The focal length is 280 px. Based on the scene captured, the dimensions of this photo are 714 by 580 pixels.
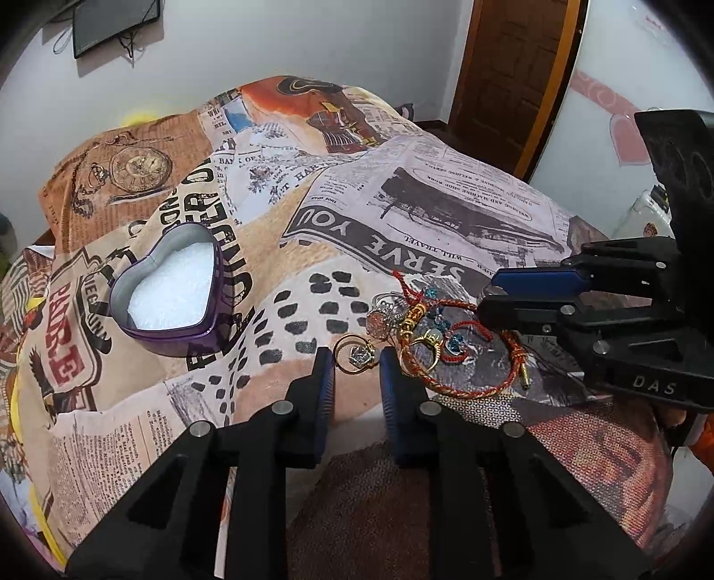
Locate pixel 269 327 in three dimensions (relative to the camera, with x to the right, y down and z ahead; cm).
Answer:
(-4.5, 2.0, 13.3)

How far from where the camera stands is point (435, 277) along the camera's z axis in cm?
15.8

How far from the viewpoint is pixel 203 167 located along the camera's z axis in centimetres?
26.8

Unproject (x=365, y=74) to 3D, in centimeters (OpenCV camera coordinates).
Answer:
(4.3, -125.4, 125.9)

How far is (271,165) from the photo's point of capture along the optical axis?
27.0 centimetres

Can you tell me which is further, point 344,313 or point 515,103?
point 515,103

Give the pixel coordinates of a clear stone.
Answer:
[355, 354]

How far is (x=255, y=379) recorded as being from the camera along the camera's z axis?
0.383ft

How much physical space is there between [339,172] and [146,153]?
0.434 m

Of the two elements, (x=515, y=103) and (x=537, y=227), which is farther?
(x=515, y=103)

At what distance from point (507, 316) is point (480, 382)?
0.034 metres

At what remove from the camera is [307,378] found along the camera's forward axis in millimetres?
100

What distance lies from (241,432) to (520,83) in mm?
2002

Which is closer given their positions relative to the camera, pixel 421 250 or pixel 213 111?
pixel 421 250

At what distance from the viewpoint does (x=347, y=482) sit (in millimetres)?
81

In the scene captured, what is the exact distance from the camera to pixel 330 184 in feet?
0.685

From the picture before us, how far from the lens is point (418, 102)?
1634mm

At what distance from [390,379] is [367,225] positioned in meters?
0.115
